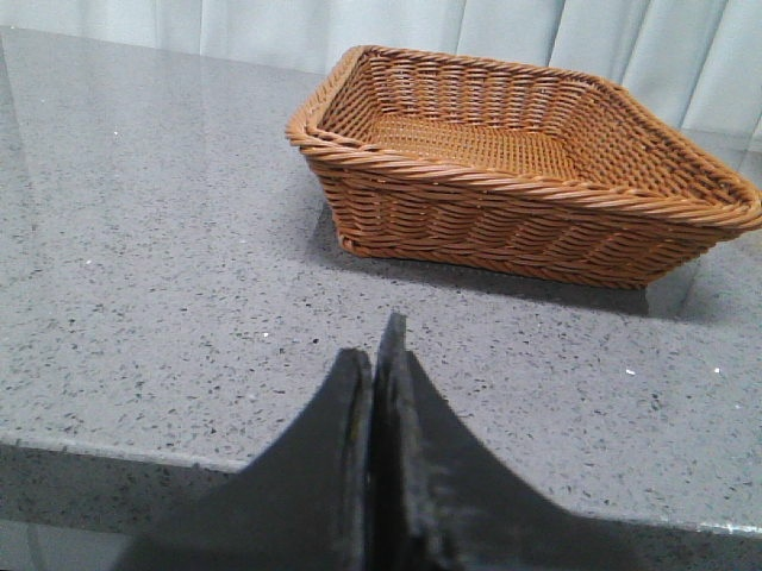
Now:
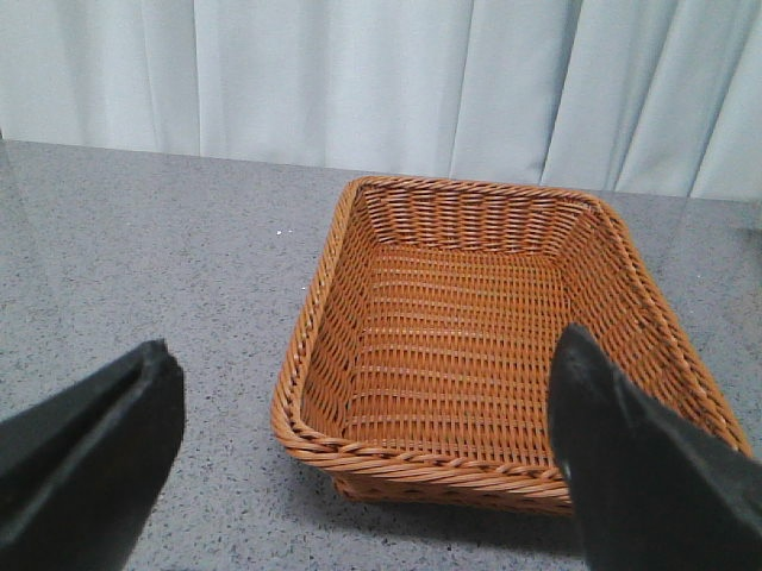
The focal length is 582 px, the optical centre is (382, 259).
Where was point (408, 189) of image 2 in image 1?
[414, 60]
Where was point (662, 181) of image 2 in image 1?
[655, 109]
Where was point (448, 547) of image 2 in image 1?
[457, 291]
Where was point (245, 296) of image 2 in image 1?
[246, 136]
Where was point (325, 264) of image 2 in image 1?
[335, 76]
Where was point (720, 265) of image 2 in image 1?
hidden
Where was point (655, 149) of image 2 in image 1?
[650, 74]
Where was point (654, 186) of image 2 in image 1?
hidden
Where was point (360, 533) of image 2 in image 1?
[368, 275]
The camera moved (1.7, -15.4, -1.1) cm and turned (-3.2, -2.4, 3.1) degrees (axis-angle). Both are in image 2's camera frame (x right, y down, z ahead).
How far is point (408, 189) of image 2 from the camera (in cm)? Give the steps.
In image 1: (414, 60)
Lens distortion: small
Corrected for the turn = (414, 60) rotated by (3.2, 2.4, -3.1) degrees = (427, 20)
Shift in y = 20 - 189 = -169 px
Pixels from centre = 20 - 259 = -239 px
Depth = (focal length * move down - pixels from centre * move ahead) / shift = (582 * (-15.4) - (-239) * (-1.1)) / (-169) = (-8962.8 - 262.9) / (-169) = -9225.7 / (-169) = 54.6 cm
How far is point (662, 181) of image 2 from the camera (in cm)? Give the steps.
In image 1: (655, 109)
Lens distortion: small
Corrected for the turn = (655, 109) rotated by (3.2, 2.4, -3.1) degrees = (681, 54)
Shift in y = 54 - 181 = -127 px
Pixels from centre = 54 - 259 = -205 px
Depth = (focal length * move down - pixels from centre * move ahead) / shift = (582 * (-15.4) - (-205) * (-1.1)) / (-127) = (-8962.8 - 225.5) / (-127) = -9188.3 / (-127) = 72.3 cm
